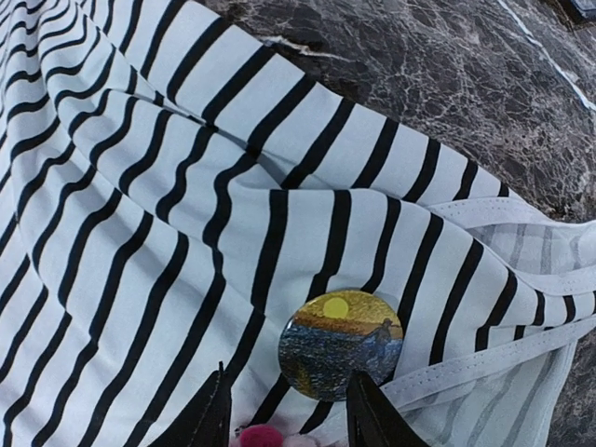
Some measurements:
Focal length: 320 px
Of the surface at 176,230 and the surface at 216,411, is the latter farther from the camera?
No.
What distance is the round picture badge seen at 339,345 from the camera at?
99 mm.
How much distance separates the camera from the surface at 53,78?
115 mm.
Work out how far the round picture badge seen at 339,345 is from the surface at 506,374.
79 mm.
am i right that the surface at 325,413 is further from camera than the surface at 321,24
No.
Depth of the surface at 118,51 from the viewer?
115 mm.
